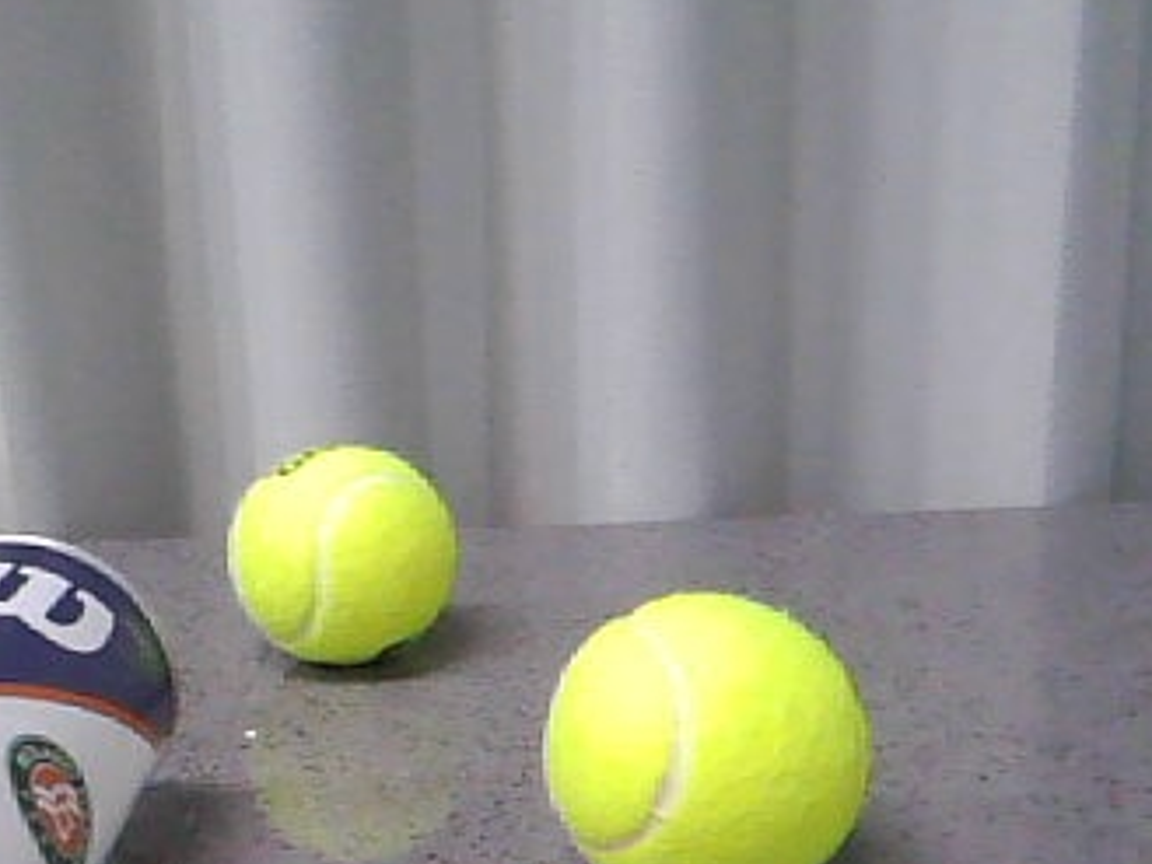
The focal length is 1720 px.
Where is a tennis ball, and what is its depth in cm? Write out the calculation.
Pixel: (705, 722)
Edges: (564, 824), (852, 680)
Apparent size = √((852 − 564)² + (824 − 680)²) = 322 px
Real size ≈ 6.6 cm
Depth = focal length × real size / apparent size = 1720 × 6.6 / 322 = 35.3 cm
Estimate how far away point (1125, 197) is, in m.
0.633
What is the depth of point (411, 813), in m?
0.415
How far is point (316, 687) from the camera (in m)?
0.502
